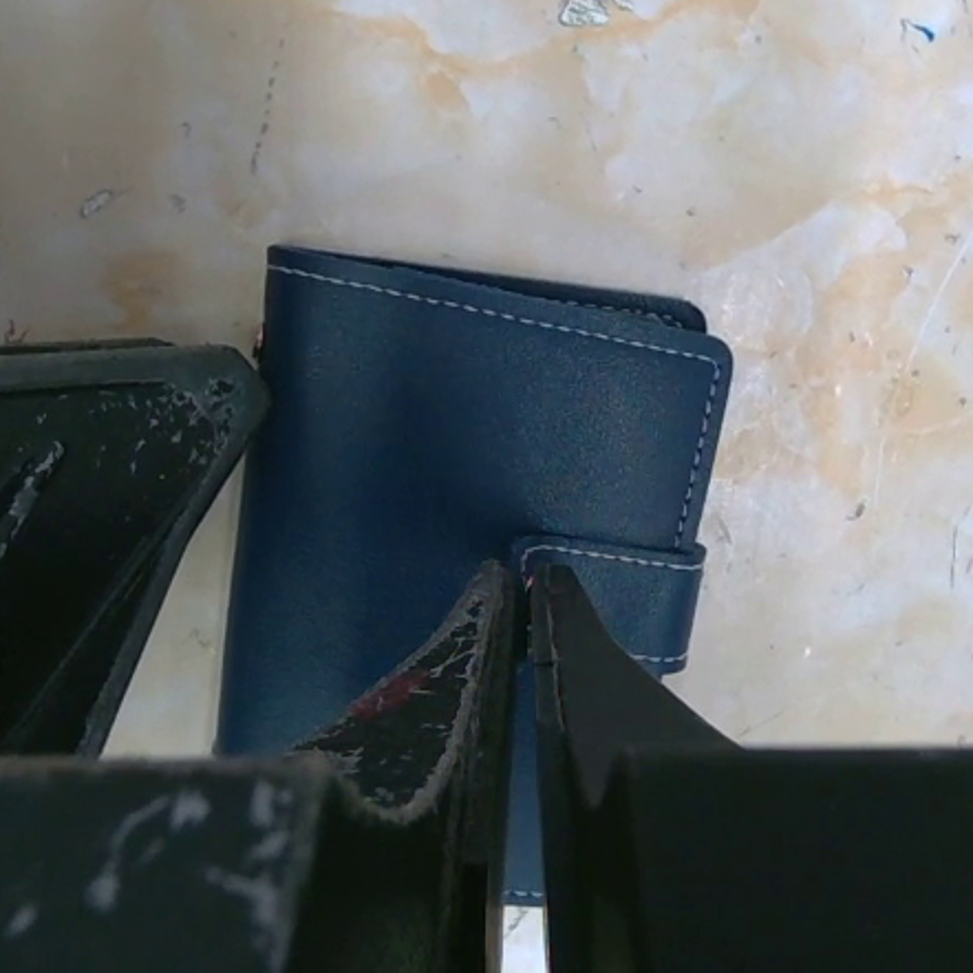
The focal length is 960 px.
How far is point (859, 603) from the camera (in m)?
0.182
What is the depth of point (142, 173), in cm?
15.5
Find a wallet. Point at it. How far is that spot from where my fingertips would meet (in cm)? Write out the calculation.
Where the fingertips would meet: at (529, 581), depth: about 14.9 cm
Wallet: at (493, 426), depth: about 15.6 cm
Forward = object depth - fingertip depth = 15.6 - 14.9 = 0.7 cm
Right of the fingertips: about -0.6 cm
Down from the fingertips: about -2.4 cm
Total distance = sqrt(forward^2 + right^2 + down^2) = sqrt(0.7^2 + (-0.6)^2 + (-2.4)^2) = 2.6 cm
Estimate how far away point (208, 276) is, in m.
0.159
